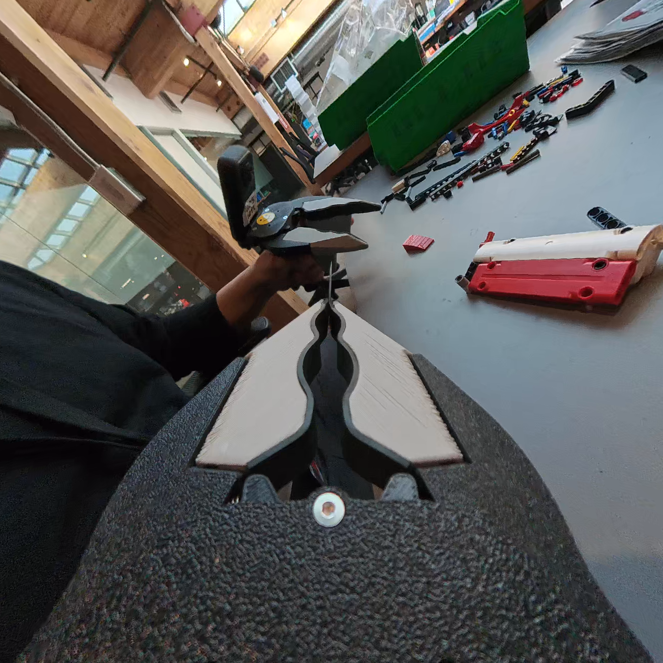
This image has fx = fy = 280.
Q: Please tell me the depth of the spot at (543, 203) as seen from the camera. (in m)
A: 0.24
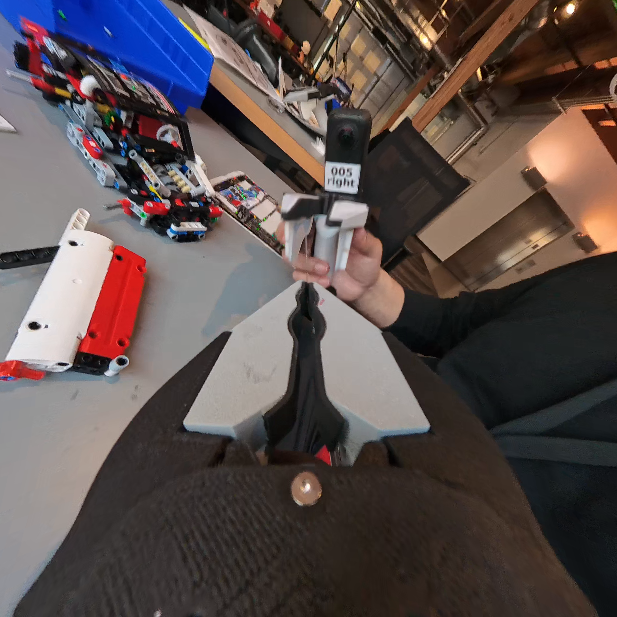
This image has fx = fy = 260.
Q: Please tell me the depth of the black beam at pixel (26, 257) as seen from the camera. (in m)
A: 0.16
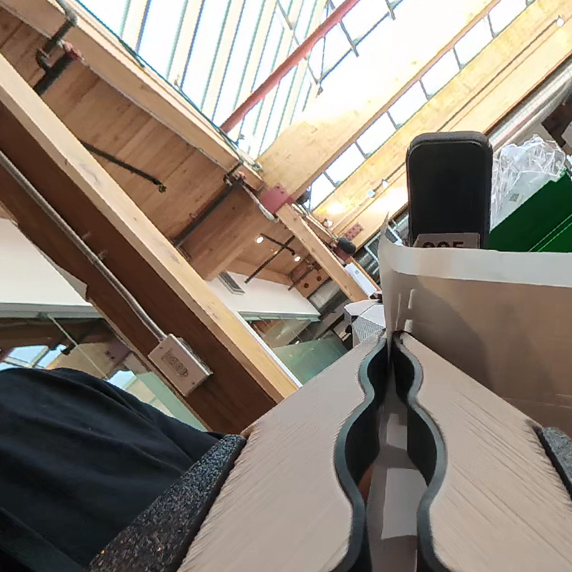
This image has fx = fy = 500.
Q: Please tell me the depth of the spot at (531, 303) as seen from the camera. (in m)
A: 0.12
